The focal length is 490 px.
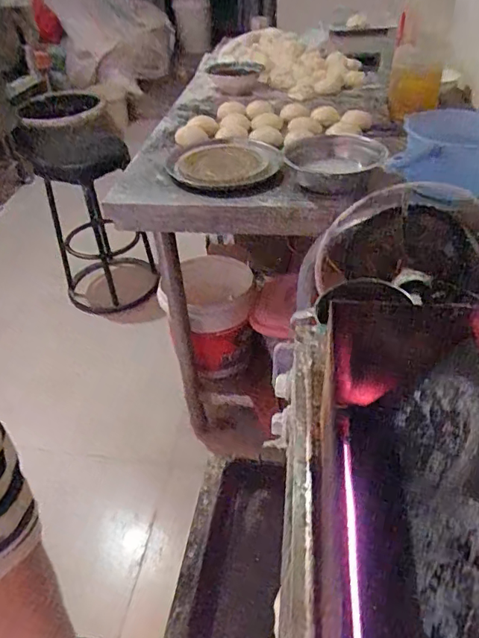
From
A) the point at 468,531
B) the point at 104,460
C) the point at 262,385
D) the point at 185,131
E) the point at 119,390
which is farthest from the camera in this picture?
the point at 119,390

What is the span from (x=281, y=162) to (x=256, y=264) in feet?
1.467

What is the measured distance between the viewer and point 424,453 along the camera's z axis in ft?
1.635

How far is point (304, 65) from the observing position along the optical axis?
1.298 metres

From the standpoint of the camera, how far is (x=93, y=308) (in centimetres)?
189.2

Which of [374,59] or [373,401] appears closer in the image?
[373,401]

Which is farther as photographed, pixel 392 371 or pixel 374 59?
pixel 374 59

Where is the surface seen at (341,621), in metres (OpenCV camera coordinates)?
(0.101, 0.301, 0.483)

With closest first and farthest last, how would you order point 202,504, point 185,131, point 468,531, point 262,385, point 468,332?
point 468,531 < point 468,332 < point 202,504 < point 185,131 < point 262,385

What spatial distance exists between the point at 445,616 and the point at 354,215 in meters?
0.599

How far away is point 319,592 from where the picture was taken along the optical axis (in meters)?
0.508

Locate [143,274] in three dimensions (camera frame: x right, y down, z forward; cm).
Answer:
(-37.4, -17.3, 189.5)

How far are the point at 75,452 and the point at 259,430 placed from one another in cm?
54.0

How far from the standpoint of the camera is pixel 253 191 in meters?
0.902

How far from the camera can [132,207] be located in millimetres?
927

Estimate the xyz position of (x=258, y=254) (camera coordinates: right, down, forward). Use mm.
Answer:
(54, -183, 1377)

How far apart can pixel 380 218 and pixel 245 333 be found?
0.555 meters

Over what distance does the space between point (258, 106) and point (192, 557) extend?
0.993 metres

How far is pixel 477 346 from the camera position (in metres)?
0.542

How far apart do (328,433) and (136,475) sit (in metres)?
0.905

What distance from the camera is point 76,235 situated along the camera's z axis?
1786mm

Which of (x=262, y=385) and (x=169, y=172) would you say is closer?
(x=169, y=172)

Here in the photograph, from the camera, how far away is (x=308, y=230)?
85.4 centimetres
